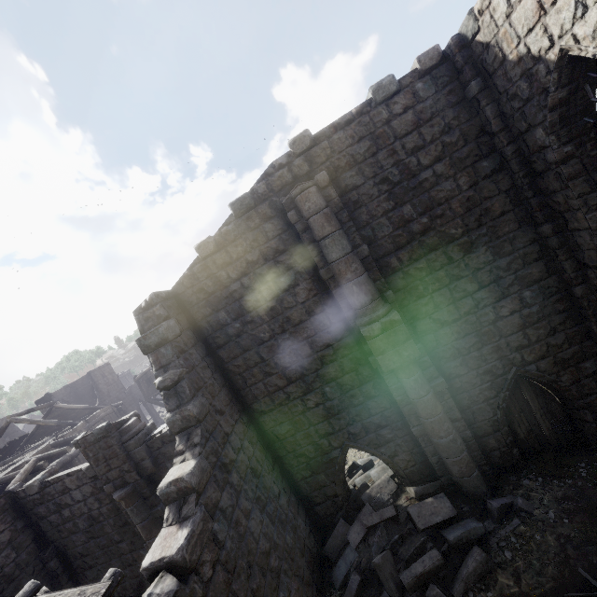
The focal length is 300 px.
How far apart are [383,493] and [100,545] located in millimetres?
9923

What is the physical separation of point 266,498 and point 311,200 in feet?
24.8

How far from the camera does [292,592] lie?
22.0ft

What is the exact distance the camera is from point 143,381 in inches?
1345

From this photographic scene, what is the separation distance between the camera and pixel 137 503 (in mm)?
9250

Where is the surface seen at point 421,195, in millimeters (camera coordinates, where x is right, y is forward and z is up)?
(3068, 7465, 2578)

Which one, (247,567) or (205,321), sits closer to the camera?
(247,567)

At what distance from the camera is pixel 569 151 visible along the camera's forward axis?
5.77m

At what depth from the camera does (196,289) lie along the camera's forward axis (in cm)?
845

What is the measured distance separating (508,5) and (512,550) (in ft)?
35.4

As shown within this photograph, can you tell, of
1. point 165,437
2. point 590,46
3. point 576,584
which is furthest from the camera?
point 165,437

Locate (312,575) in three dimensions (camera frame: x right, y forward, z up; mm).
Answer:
(375, 7746, -7177)

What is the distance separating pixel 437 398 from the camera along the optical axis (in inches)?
305

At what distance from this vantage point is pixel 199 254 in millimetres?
8219

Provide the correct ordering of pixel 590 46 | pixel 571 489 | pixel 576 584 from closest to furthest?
1. pixel 590 46
2. pixel 576 584
3. pixel 571 489

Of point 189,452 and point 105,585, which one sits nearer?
point 105,585

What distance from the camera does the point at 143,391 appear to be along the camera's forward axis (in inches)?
1339

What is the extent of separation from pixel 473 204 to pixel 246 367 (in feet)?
24.1

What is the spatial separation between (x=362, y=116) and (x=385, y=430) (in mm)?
8391

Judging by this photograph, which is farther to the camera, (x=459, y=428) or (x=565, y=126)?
(x=459, y=428)

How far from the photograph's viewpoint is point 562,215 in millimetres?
6582

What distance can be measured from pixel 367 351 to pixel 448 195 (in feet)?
14.5

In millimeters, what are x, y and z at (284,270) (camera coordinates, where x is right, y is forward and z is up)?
(-393, 8117, 774)
